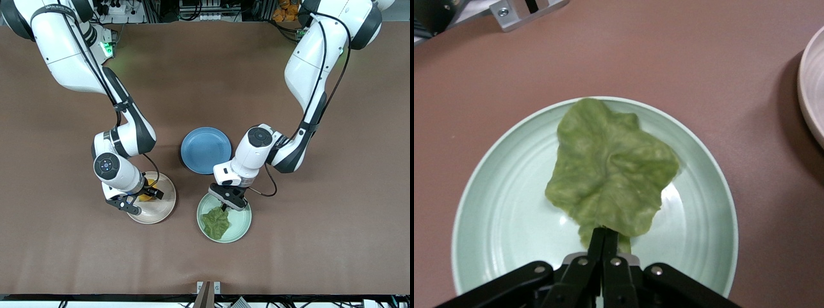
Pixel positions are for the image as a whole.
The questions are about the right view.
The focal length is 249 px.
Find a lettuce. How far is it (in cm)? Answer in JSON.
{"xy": [609, 174], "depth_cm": 17.4}
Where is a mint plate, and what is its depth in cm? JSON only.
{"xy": [498, 219], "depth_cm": 18.8}
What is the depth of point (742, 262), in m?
0.181
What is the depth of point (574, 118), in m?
0.191
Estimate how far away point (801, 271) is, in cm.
17.9
